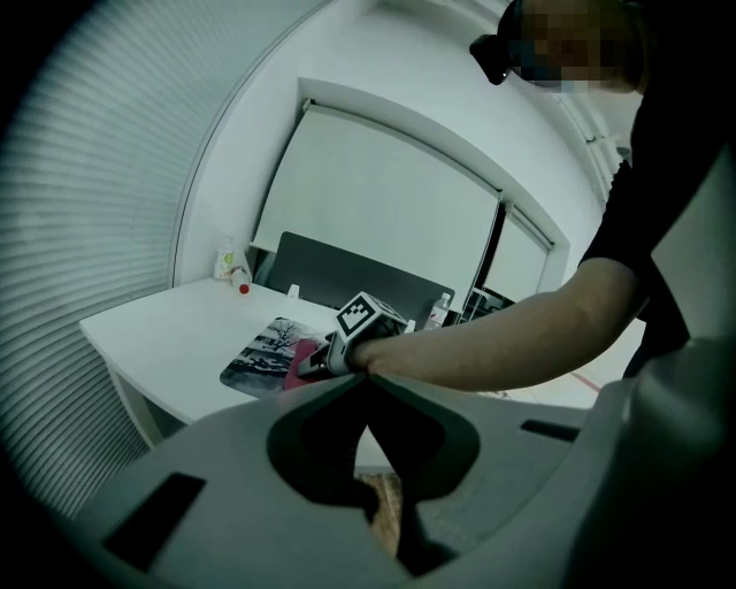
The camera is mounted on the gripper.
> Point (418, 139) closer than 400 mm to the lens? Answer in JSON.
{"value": false}
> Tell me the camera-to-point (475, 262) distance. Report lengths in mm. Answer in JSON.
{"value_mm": 990}
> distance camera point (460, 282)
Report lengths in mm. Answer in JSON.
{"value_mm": 1004}
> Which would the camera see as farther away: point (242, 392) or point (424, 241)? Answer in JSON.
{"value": "point (424, 241)"}
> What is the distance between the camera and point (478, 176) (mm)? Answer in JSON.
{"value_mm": 881}
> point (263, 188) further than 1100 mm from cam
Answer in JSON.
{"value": false}
